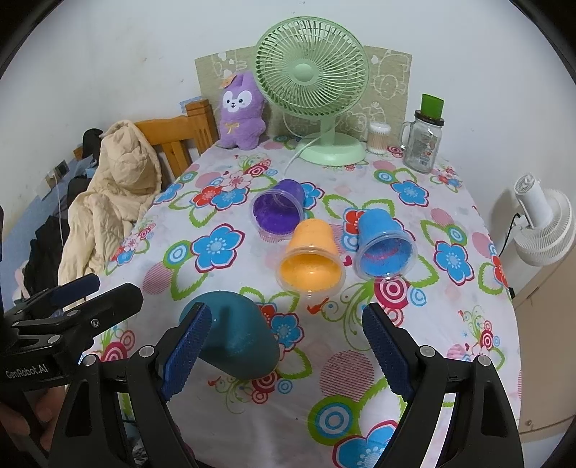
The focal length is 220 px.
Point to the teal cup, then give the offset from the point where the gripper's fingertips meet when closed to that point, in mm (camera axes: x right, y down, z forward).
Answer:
(230, 334), offset (-38, 22, 5)

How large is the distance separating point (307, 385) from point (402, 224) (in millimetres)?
284

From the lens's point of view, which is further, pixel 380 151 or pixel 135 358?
pixel 380 151

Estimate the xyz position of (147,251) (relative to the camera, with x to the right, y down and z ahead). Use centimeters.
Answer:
(-24.7, 0.9, 33.9)

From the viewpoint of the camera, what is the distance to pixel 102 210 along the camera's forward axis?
1.451 feet

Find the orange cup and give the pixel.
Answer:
(310, 256)

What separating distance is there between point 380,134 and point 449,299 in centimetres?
41.2

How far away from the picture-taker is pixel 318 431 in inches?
6.33

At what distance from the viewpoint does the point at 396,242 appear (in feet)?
0.928

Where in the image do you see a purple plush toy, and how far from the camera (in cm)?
(240, 111), 48.3 cm

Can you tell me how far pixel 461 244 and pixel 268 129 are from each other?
58.9cm

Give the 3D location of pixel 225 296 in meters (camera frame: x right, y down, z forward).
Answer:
(-0.044, 0.036, 0.154)

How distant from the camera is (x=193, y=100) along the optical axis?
554 mm

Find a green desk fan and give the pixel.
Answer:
[313,83]

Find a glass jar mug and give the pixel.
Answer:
(423,142)

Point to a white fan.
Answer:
[543,223]

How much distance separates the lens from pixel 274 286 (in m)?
0.281

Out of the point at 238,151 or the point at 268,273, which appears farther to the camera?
the point at 238,151

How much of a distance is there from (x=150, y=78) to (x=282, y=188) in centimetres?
70.4

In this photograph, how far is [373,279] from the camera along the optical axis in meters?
0.273

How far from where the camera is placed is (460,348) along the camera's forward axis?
7.47 inches

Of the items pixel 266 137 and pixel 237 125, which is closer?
pixel 237 125

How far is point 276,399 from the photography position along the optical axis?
7.41 inches
